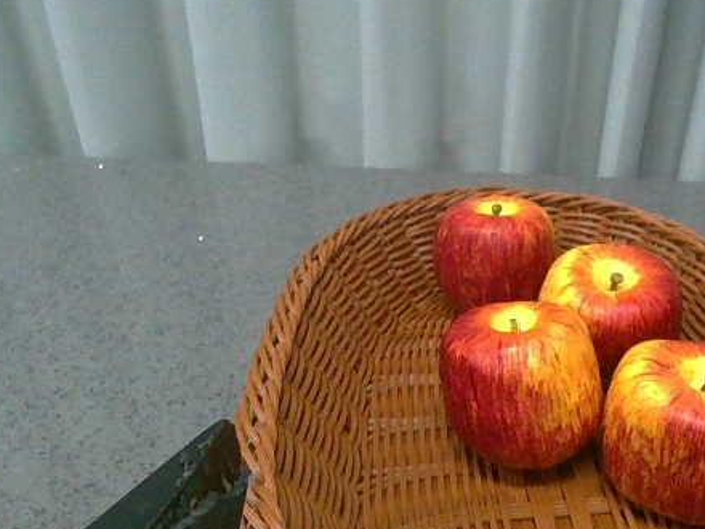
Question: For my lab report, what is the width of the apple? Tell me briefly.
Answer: Something like 2.6 inches.

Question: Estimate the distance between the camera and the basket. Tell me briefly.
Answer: The depth is 9.6 inches.

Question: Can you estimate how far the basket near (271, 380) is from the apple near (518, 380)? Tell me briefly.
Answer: Close to 3.7 inches.

